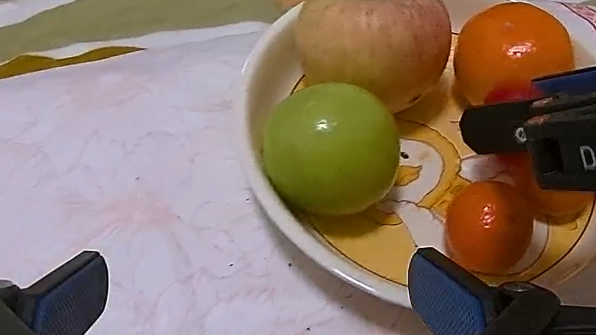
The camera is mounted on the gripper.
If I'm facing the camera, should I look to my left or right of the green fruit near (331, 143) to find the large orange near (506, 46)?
left
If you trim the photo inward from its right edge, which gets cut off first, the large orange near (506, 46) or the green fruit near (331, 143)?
the large orange
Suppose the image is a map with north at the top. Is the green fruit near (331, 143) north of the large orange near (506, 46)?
no
